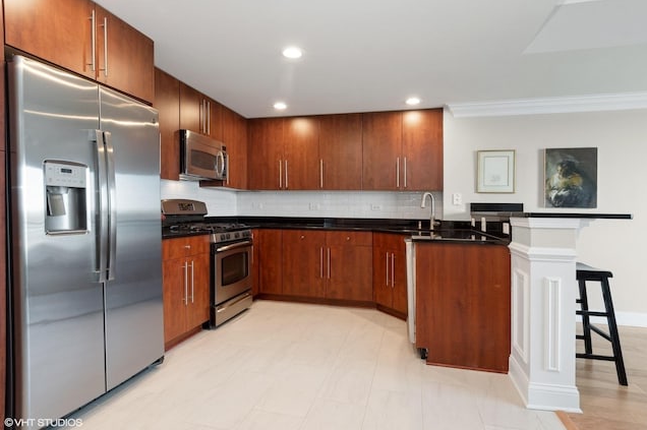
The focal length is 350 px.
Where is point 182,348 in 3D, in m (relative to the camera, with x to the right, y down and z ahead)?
(-1.13, 1.07, 2.79)

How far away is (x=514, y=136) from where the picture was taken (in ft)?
12.2

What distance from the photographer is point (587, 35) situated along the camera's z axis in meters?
2.37

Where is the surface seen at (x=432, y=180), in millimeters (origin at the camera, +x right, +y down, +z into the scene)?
(1239, -392, 3938)

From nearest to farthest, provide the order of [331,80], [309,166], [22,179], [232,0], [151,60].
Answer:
[22,179] < [232,0] < [151,60] < [331,80] < [309,166]

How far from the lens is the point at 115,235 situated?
1.93 m

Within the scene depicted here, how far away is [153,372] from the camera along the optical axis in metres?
2.36

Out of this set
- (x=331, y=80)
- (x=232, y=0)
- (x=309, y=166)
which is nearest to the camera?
(x=232, y=0)

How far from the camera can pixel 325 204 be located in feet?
14.9

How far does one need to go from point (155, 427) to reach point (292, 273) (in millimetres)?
2387

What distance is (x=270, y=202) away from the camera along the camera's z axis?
4731mm

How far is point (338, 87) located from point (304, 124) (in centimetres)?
107

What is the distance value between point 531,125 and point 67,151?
4026mm

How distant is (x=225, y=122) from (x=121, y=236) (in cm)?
223

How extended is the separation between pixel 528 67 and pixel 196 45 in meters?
2.53

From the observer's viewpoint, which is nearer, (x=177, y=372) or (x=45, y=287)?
(x=45, y=287)

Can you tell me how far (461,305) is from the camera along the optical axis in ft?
7.86

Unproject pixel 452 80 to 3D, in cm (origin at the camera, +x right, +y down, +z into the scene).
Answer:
(114, -119, 307)

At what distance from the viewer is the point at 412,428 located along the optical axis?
1.77m

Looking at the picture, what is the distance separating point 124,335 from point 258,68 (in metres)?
2.15

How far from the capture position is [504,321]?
2.32 meters

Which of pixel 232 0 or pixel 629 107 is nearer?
pixel 232 0
